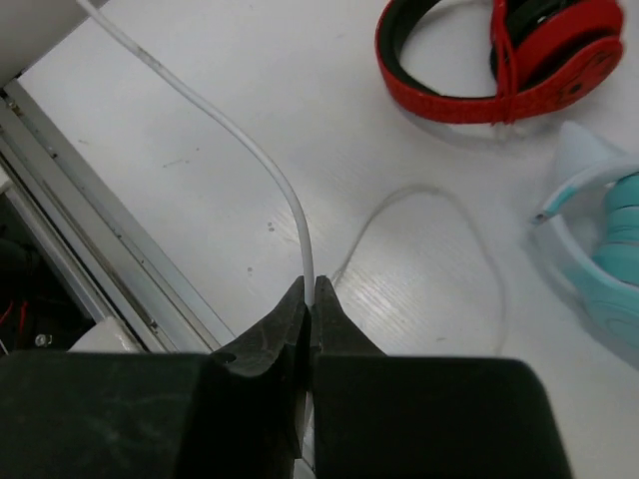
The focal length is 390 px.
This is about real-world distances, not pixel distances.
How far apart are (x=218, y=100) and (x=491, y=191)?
0.906 ft

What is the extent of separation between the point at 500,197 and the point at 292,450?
286mm

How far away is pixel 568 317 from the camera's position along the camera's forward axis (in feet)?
0.891

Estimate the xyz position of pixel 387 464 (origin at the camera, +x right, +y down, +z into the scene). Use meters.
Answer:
(0.004, 0.017, 0.029)

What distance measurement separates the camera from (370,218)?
324 millimetres

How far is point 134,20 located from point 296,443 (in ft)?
1.772

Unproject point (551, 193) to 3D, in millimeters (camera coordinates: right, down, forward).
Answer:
(139, -27, 243)

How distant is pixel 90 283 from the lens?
1.178 feet

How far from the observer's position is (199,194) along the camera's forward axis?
1.193ft

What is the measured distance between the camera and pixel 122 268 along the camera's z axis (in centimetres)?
35.9

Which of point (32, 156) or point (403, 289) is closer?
point (403, 289)

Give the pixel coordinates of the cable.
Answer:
[291, 200]

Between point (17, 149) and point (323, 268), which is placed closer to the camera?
point (323, 268)

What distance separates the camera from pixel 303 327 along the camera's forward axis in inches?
3.78

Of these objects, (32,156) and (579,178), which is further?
(32,156)

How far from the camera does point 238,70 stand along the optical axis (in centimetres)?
40.5

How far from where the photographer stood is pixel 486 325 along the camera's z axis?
280 mm

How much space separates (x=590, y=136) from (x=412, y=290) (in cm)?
15.9
